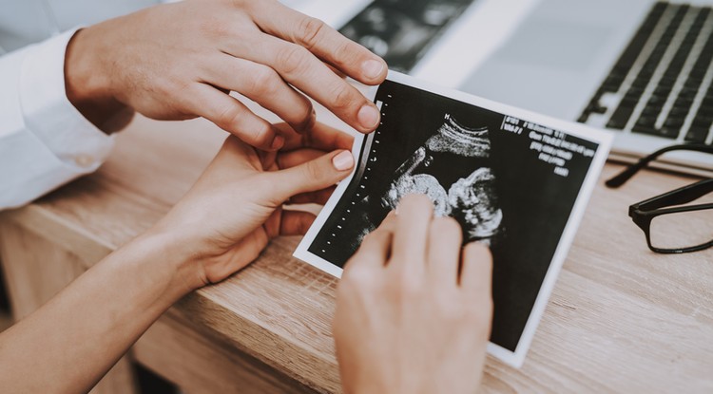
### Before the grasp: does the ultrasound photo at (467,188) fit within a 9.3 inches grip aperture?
Yes.

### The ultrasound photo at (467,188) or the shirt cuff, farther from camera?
shirt cuff

